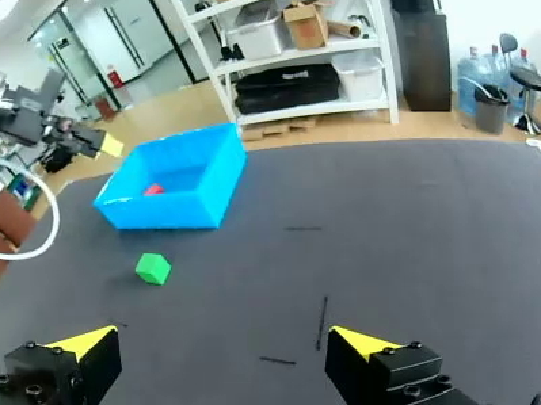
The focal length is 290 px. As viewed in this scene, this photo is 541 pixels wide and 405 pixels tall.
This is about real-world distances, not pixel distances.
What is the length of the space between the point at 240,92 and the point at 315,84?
1.780 feet

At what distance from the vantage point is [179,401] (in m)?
0.228

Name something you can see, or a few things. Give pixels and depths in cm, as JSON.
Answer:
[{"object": "box", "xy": [189, 195], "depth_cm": 35.1}, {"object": "green cube", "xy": [151, 271], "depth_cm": 33.6}]

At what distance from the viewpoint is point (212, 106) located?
262.9 cm

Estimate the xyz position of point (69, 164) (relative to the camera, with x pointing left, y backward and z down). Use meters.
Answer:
(2.577, -3.070, -0.572)

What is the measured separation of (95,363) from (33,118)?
1.157ft

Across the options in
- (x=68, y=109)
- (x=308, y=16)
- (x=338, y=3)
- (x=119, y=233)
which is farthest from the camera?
(x=68, y=109)

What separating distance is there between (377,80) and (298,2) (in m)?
0.655

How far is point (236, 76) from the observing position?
6.843ft

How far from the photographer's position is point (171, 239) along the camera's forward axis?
0.413m

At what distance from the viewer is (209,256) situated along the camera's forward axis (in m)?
0.365

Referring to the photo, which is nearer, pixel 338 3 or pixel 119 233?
pixel 119 233

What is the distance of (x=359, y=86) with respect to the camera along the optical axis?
1617mm

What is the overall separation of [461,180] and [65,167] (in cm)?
402.4

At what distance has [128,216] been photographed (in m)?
0.421

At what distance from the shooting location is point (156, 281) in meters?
0.343

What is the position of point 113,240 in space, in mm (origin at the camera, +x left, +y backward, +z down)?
(278, -453, 63)

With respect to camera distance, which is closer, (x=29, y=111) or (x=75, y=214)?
(x=29, y=111)
